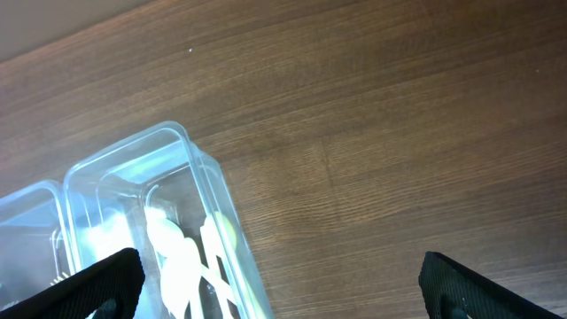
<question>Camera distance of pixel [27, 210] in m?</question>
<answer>Looking through the camera, pixel [27, 210] is about 0.387 m away.</answer>
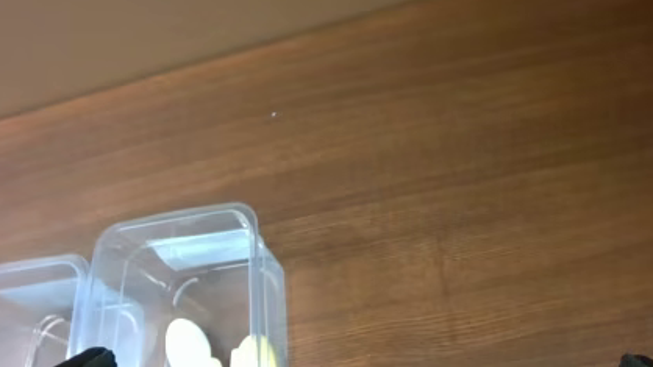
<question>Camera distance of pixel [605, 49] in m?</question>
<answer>Looking through the camera, pixel [605, 49] is about 0.495 m away.</answer>
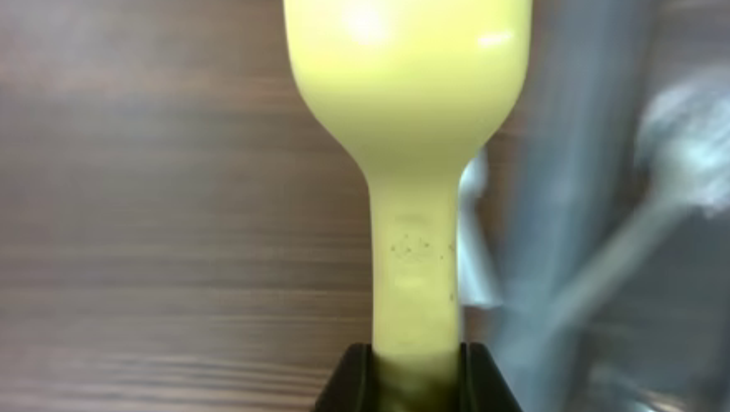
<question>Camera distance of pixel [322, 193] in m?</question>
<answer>Looking through the camera, pixel [322, 193] is about 0.252 m away.</answer>
